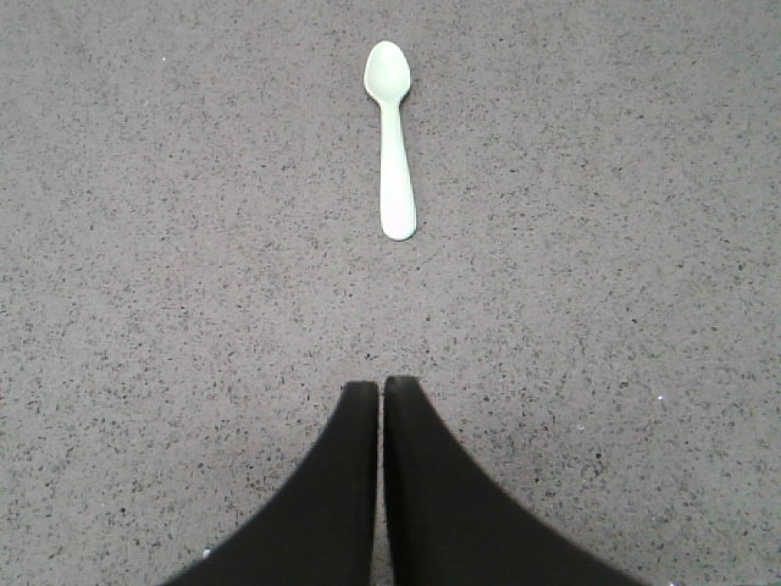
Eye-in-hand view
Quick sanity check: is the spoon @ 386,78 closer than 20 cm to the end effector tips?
no
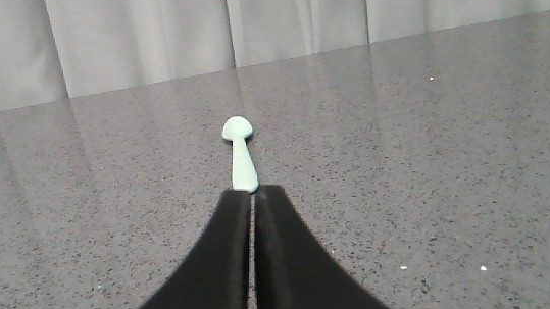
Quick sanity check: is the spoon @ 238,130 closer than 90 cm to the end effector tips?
yes
